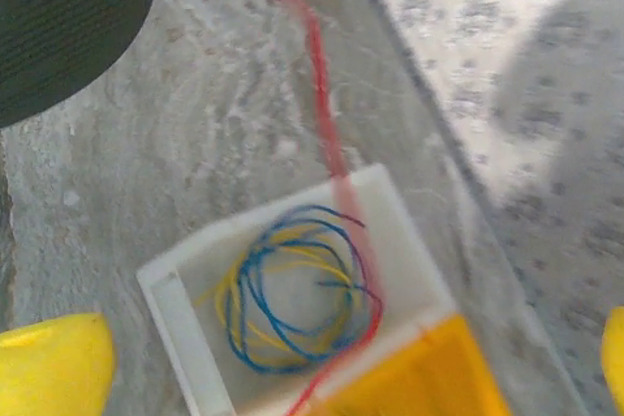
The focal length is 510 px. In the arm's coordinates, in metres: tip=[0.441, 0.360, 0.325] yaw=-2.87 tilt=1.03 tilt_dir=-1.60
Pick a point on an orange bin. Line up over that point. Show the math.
Orange bin: at (456, 384)
Going straight down, the gripper lands at: (156, 407)
Error right in the image ≈ 0.199 m
Error up in the image ≈ 0.014 m
Image right, in the arm's axes = (cos(yaw), sin(yaw)) = (cos(-2.87), sin(-2.87)) = (-0.963, -0.268)
Image up, in the arm's axes = (-sin(yaw), cos(yaw)) = (0.268, -0.963)
Move = error right * image right + error up * image up = 0.199 * (-0.963, -0.268) + 0.014 * (0.268, -0.963) = (-0.188, -0.067) m
New position = tip + move = (0.441, 0.360) + (-0.188, -0.067) = (0.253, 0.293) m
Distance to move = sqrt((-0.188)^2 + (-0.067)^2) = 0.200 m
Already lined up (within 0.02 m)? 0.200 >= 0.02, so no
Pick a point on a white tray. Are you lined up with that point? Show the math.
White tray: at (183, 331)
Going straight down, the gripper lands at: (156, 407)
Error right in the image ≈ 0.004 m
Error up in the image ≈ 0.040 m
Image right, in the arm's axes = (cos(yaw), sin(yaw)) = (cos(-2.87), sin(-2.87)) = (-0.963, -0.268)
Image up, in the arm's axes = (-sin(yaw), cos(yaw)) = (0.268, -0.963)
Move = error right * image right + error up * image up = 0.004 * (-0.963, -0.268) + 0.040 * (0.268, -0.963) = (0.007, -0.040) m
New position = tip + move = (0.441, 0.360) + (0.007, -0.040) = (0.448, 0.320) m
Distance to move = sqrt(0.007^2 + (-0.040)^2) = 0.041 m
Lined up (within 0.02 m)? 0.041 >= 0.02, so no
